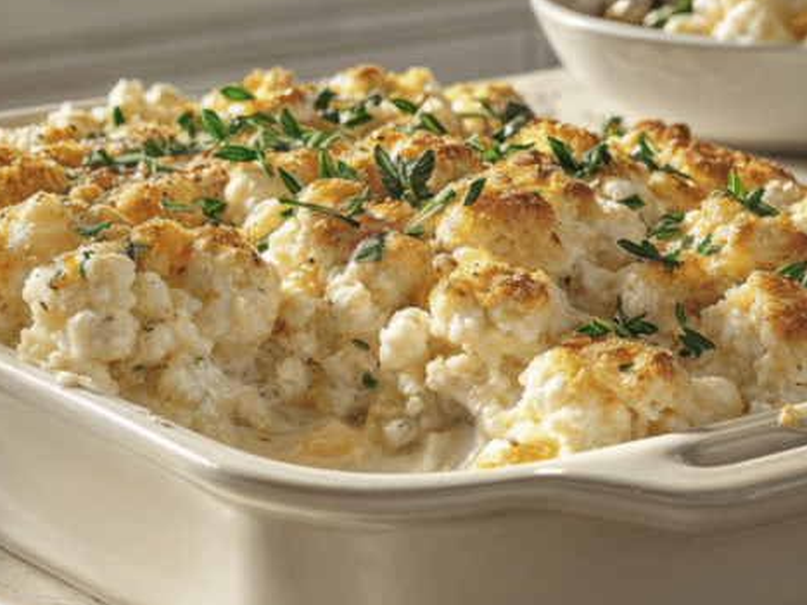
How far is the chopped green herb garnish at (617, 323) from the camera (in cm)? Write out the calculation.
Edge pixels: (578, 326), (657, 326)
Actual span ≈ 2.5 cm
Span in the image = 657 − 578 = 79 px
Focal length ≈ 2380 px
Depth = focal length × actual span ÷ span in the image = 2380 × 2.5 ÷ 79 = 75.3 cm
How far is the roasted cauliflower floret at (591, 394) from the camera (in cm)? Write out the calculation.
Edge pixels: (471, 464), (742, 409)
Actual span ≈ 8.2 cm
Span in the image = √((742 − 471)² + (464 − 409)²) = 277 px
Depth = focal length × actual span ÷ span in the image = 2380 × 8.2 ÷ 277 = 70.5 cm
